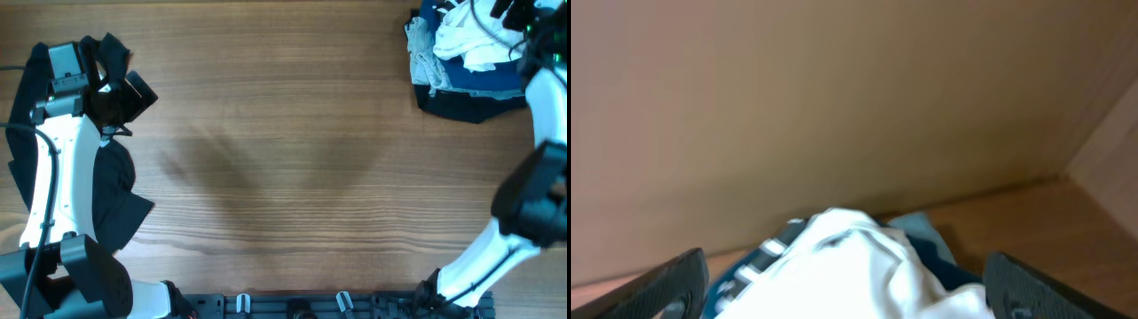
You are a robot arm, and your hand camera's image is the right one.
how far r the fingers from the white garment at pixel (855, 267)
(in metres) Around 0.103 metres
